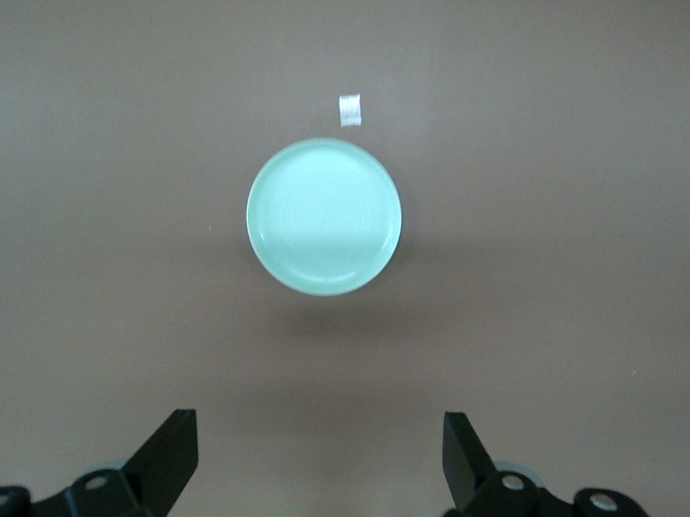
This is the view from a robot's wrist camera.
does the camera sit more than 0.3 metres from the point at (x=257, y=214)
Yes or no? Yes.
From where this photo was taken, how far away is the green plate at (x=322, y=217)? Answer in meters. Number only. 0.513
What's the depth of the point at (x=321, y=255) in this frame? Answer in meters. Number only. 0.523
